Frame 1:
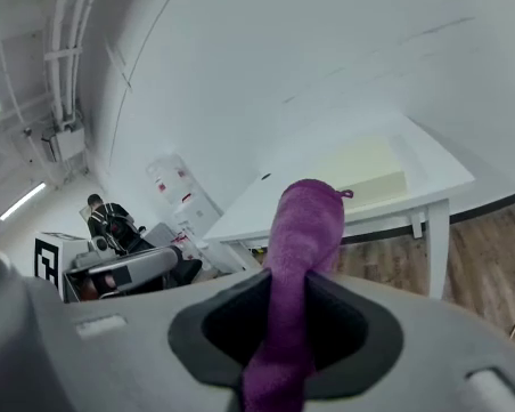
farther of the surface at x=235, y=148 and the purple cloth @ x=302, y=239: the surface at x=235, y=148
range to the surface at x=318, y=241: 107 mm
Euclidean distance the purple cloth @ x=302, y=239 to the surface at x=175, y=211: 1666 mm
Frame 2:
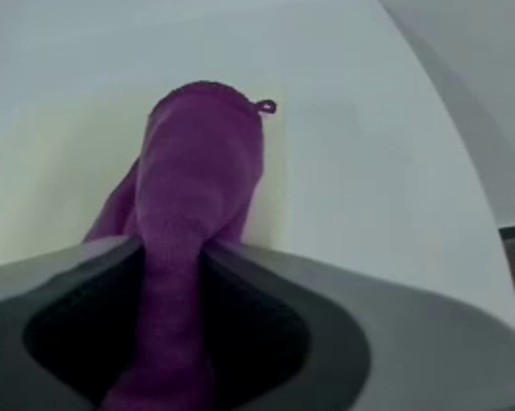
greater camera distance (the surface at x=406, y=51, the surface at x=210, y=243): the surface at x=406, y=51
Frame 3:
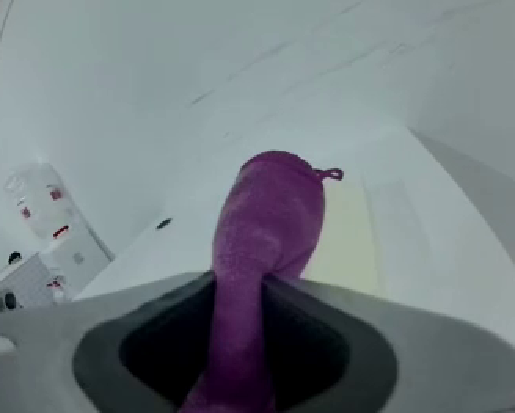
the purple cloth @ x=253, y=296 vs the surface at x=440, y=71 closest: the purple cloth @ x=253, y=296
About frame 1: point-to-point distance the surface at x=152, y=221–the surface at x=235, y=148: 2548 mm
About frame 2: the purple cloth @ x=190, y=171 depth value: 110 mm
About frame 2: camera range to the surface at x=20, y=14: 384 mm
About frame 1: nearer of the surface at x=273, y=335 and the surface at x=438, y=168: the surface at x=273, y=335
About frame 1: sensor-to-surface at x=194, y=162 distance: 1471 mm
